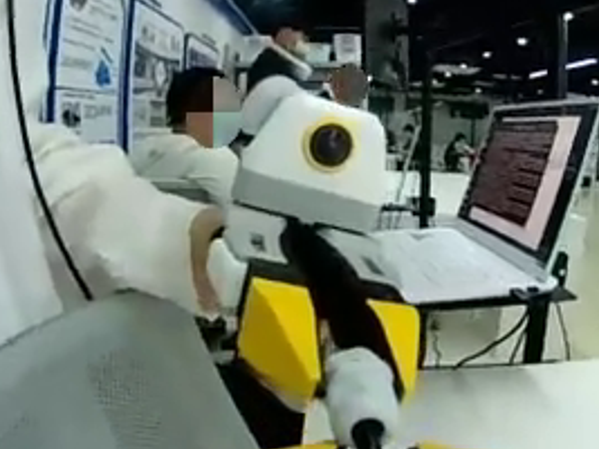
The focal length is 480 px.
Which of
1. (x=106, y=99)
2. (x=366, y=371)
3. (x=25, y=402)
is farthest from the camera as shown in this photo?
(x=106, y=99)

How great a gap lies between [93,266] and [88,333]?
1.77 inches

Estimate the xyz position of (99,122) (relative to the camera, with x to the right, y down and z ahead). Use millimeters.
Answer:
(-1059, -525, 2278)

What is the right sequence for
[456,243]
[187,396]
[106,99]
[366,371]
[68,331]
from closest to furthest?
1. [366,371]
2. [68,331]
3. [187,396]
4. [456,243]
5. [106,99]

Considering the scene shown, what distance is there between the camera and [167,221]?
0.306 metres

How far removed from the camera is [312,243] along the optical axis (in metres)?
0.230

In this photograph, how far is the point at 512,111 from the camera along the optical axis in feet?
2.423

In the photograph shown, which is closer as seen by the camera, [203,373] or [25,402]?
[25,402]

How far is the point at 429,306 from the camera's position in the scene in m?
0.528

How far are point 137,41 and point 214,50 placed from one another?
136.2cm

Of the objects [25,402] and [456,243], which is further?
[456,243]

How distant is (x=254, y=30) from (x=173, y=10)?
1869 millimetres

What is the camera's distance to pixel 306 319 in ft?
0.563

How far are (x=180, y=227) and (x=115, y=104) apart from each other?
7.941 feet

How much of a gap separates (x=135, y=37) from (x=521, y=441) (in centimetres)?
280.7

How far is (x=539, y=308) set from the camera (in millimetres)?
697

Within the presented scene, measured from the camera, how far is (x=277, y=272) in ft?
0.639

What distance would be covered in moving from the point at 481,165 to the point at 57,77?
74.58 inches

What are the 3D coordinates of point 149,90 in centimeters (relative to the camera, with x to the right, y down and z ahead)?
(-97.1, -83.1, 280.4)

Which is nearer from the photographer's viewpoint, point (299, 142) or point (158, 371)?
point (299, 142)

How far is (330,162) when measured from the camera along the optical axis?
237 millimetres

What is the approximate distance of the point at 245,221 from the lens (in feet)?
0.762

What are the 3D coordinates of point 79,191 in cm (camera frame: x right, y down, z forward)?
(-15.1, -2.2, 29.7)
